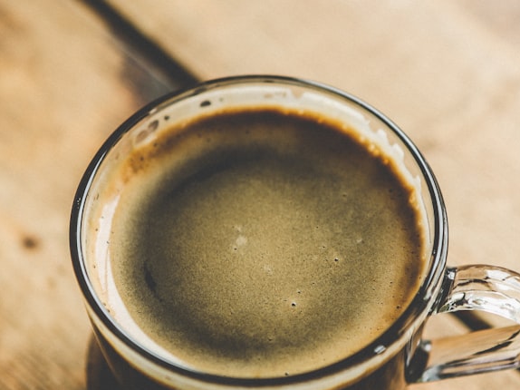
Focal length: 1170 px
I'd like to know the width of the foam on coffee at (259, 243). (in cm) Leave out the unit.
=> 7.9
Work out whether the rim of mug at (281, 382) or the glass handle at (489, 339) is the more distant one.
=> glass handle
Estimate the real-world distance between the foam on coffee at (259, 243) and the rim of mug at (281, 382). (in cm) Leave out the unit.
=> 4.6
